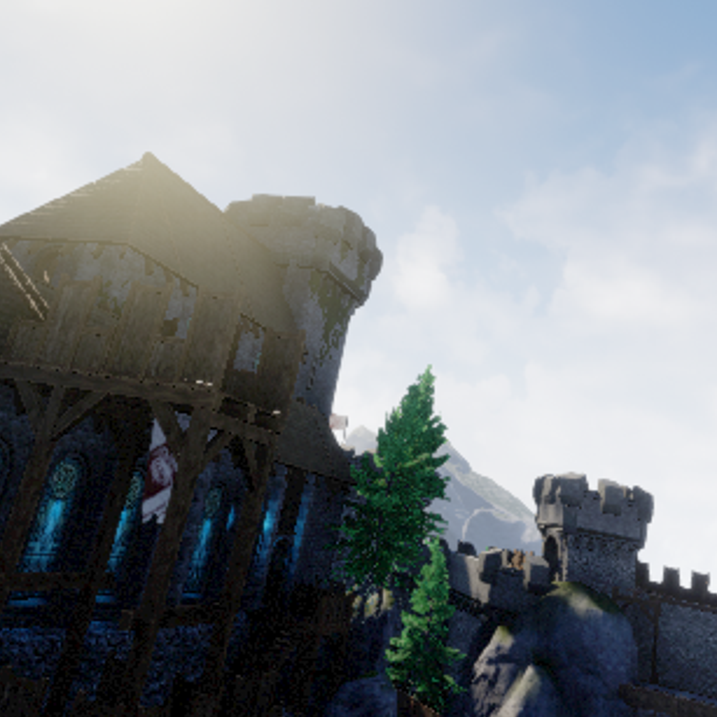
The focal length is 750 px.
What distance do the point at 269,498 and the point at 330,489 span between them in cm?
491

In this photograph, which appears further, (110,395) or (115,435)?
(115,435)

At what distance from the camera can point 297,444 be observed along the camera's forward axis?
3569cm

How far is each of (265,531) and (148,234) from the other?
13461 mm

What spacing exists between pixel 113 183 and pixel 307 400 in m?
16.8

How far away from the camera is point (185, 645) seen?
92.1ft

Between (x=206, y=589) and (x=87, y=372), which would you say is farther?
(x=206, y=589)

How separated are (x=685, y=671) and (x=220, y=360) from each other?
48451 millimetres

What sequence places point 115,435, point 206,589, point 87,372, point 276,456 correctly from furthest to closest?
point 276,456 > point 206,589 > point 115,435 > point 87,372

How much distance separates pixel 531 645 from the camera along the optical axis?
164ft

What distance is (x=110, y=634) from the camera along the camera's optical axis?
2456 cm

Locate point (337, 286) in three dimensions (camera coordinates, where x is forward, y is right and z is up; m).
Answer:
(44.22, -1.24, 4.54)

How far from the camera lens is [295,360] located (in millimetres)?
18999

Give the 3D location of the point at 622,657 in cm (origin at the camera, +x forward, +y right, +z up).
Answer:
(4863, 1613, -1768)

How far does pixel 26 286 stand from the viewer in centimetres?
2079

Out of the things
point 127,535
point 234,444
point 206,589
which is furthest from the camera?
point 206,589

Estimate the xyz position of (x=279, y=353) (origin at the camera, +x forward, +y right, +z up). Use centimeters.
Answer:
(1929, -201, 25)

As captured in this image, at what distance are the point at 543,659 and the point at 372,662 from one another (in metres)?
13.8

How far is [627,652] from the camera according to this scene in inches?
1931

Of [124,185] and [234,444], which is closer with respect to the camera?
[234,444]

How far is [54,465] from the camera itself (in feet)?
71.7

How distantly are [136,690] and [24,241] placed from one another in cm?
1962

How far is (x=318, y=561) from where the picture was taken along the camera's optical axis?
39017 mm
